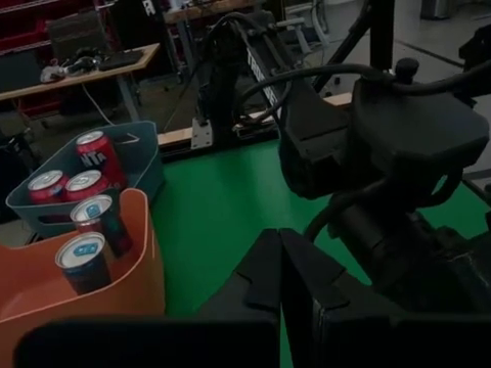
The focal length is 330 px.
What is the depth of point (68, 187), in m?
0.495
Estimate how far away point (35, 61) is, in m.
2.337
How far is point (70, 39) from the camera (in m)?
2.825
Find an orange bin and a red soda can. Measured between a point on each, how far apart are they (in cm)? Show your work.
Orange bin: pixel (12, 294), depth ≈ 48.5 cm
Red soda can: pixel (47, 184), depth ≈ 51.2 cm
Gap in the image plane ≈ 16.8 cm
Depth gap = 51.2 − 48.5 = 2.7 cm
Straight-line distance = √(gap in the image plane² + depth gap²) = √(16.8² + 2.7²) = 17.0 cm
